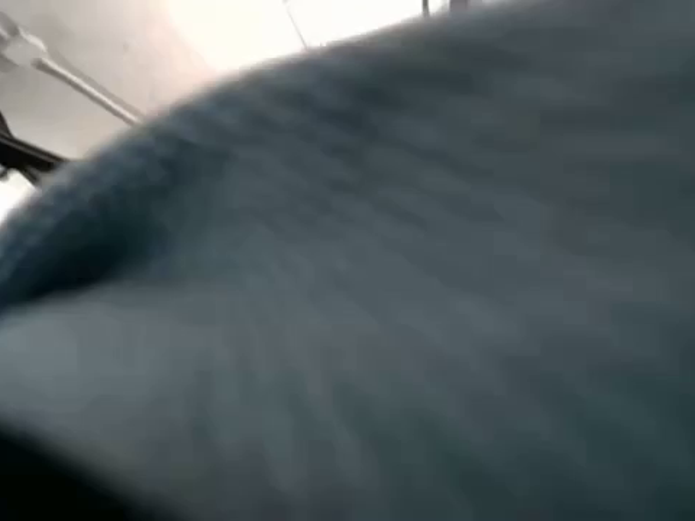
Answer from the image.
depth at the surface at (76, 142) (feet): 7.7
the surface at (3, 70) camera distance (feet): 6.1
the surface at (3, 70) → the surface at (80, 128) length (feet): 1.4
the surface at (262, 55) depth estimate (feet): 7.9
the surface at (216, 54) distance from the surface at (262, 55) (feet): 0.8
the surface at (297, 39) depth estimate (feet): 8.0
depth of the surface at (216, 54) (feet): 7.5
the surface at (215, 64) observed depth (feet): 7.7
